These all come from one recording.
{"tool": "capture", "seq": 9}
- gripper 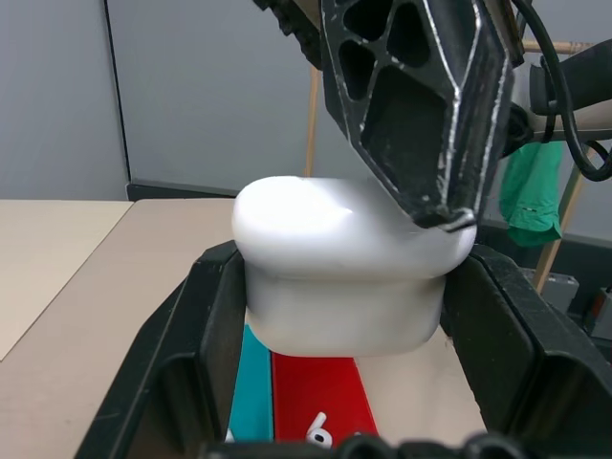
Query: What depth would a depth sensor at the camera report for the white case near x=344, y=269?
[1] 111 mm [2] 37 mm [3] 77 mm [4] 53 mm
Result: 3
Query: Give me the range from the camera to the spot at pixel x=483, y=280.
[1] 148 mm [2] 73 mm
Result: 2
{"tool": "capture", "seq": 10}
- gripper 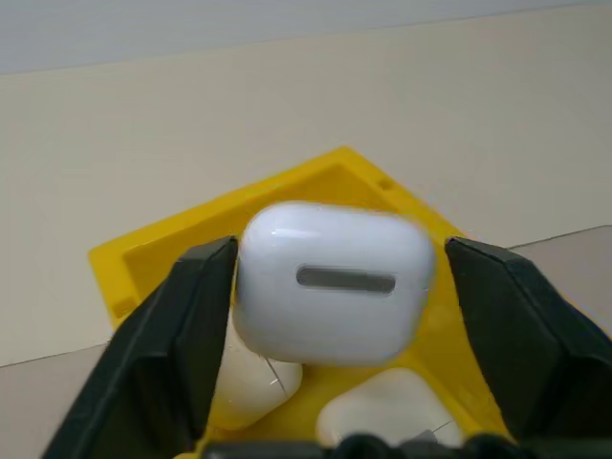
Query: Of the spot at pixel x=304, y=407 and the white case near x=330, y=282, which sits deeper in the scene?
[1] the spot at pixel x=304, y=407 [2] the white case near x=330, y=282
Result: 1
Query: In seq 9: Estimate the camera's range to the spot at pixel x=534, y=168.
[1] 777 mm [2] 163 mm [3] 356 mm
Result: 1
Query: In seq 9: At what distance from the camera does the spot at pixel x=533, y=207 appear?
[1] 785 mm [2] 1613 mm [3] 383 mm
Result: 1
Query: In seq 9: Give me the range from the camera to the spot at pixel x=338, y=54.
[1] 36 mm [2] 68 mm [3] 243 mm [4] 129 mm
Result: 2
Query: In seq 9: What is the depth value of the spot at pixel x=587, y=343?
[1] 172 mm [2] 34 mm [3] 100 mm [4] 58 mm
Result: 4
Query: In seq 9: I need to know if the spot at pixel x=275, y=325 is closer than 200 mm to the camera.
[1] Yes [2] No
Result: 1
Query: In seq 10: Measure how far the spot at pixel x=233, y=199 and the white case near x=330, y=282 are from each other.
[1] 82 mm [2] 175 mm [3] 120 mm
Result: 1
